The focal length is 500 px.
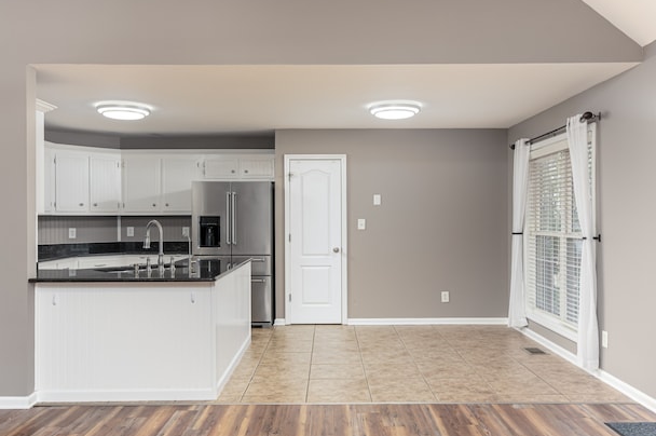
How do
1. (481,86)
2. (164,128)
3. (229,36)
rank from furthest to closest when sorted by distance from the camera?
(164,128) → (481,86) → (229,36)

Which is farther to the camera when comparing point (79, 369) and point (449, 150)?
point (449, 150)

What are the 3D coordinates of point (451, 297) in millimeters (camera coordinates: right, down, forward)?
(1437, 922, 5785)

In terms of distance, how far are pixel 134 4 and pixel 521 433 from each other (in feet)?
11.8

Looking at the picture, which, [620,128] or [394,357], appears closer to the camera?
[620,128]

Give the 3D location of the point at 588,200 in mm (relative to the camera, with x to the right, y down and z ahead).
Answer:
(2011, -137, 3835)

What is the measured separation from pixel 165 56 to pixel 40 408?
8.06ft

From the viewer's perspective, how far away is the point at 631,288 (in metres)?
3.44

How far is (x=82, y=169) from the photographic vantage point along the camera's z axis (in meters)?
5.95

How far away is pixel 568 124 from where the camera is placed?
4.09m

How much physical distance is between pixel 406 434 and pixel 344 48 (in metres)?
2.45

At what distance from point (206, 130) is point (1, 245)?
113 inches

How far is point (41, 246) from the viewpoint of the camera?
605 cm

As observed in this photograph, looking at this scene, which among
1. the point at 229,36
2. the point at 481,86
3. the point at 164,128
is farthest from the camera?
the point at 164,128

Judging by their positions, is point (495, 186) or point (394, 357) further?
point (495, 186)

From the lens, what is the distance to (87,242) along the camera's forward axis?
6416 mm

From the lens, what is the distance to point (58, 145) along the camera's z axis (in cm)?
577

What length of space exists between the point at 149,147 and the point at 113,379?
12.1 feet

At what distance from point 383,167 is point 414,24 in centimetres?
255

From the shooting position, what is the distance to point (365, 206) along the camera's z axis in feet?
19.0

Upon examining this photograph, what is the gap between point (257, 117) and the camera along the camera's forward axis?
505 cm

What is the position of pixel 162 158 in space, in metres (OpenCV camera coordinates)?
(-2.05, -0.74, 6.16)

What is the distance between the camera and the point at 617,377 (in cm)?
360
